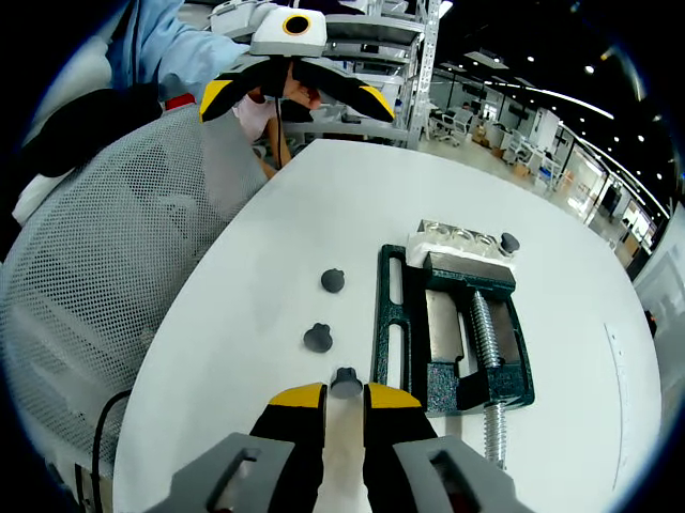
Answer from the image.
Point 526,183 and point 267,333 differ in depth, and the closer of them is point 267,333.
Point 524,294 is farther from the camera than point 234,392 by 78 millimetres.
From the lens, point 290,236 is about 219 millimetres away.
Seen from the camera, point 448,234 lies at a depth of 165 millimetres.
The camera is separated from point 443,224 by 182 millimetres.
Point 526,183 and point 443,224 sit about 4259 millimetres from each other.
